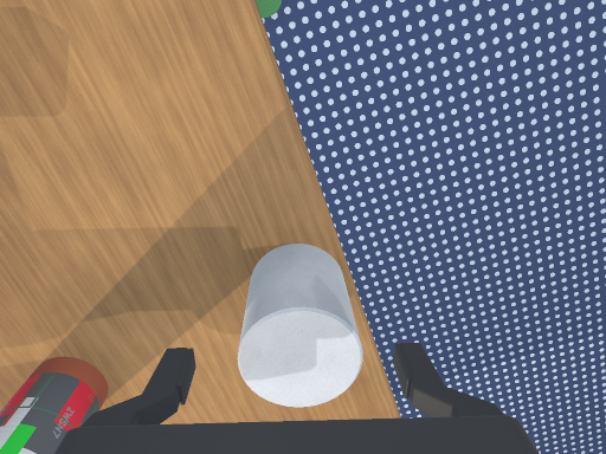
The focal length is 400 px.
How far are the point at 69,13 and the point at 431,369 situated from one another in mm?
228

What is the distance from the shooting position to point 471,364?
1309mm

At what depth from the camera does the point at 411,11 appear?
908mm

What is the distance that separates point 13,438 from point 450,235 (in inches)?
42.69

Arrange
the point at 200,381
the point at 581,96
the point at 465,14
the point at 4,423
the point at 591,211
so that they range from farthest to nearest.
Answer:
the point at 591,211 > the point at 581,96 > the point at 465,14 > the point at 200,381 > the point at 4,423

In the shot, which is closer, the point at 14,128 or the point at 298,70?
the point at 14,128

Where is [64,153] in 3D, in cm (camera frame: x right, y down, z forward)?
(-13.1, -4.1, 21.8)

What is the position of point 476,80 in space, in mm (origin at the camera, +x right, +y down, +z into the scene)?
(425, -358, 970)

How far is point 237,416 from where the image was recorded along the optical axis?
0.972 feet

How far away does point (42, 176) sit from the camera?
22.3 centimetres

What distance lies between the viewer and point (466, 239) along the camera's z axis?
1.134m

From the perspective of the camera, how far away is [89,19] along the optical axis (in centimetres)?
19.4

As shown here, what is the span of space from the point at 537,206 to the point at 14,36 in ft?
3.962

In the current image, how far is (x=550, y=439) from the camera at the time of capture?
4.778 feet

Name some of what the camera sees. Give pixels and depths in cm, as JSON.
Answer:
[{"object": "cylinder", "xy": [298, 329], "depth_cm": 18.2}]

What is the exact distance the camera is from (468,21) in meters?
0.920

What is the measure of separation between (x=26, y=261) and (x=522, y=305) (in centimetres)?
132.0

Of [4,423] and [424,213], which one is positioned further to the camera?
[424,213]
